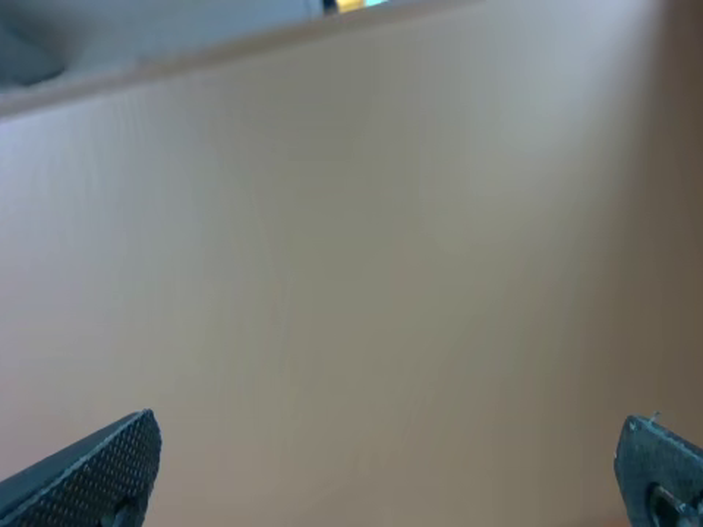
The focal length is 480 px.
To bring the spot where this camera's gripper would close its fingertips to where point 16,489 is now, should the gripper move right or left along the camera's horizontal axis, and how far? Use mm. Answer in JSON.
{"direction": "left", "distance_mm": 52}

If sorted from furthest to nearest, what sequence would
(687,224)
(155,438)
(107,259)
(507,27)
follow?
(107,259) > (507,27) > (687,224) > (155,438)

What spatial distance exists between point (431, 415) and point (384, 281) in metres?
0.191

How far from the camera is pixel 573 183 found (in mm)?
623

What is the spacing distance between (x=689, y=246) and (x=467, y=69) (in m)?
0.385

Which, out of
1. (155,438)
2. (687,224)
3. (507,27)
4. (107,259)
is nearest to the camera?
(155,438)

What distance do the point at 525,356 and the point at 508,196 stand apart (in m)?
0.217

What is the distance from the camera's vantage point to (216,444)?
67.2 centimetres

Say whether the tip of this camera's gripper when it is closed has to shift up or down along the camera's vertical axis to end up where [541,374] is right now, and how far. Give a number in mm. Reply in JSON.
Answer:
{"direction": "down", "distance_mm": 114}

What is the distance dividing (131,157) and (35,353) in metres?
0.313

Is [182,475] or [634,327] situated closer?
[634,327]

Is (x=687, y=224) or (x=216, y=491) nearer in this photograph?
(x=687, y=224)

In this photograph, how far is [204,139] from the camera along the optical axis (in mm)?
694

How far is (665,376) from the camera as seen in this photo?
0.596m

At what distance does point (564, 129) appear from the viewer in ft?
2.060

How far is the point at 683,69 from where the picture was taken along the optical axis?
611 mm

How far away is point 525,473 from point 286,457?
32.3 cm

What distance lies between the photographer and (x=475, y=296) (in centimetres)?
63.4

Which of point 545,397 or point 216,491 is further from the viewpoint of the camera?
point 216,491

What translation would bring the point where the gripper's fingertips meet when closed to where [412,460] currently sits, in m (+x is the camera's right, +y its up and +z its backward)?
(0.076, -0.232, -0.542)

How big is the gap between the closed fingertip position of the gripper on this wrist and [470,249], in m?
0.567

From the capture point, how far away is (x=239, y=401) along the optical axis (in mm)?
670

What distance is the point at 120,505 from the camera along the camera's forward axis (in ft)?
0.294

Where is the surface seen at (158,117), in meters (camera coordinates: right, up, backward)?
(-0.276, 0.210, -0.704)

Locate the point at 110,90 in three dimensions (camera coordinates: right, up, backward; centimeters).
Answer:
(-35.1, 25.4, -71.9)

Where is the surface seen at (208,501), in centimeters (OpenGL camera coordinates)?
(-19.6, -33.0, -67.1)

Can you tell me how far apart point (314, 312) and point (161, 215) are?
0.850 feet
